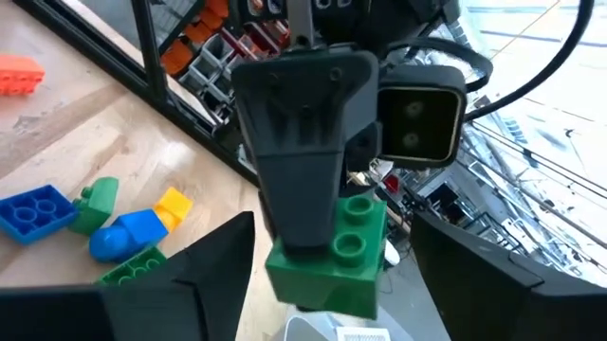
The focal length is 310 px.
**Pushing it toward the image centre, which direction does the green block at column 96, row 203 go: right or left? Format: JSON**
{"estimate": "right"}

**Dragging the blue block at column 39, row 211 to the left in the image: away from the centre or toward the centre? Format: JSON**
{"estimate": "away from the centre"}

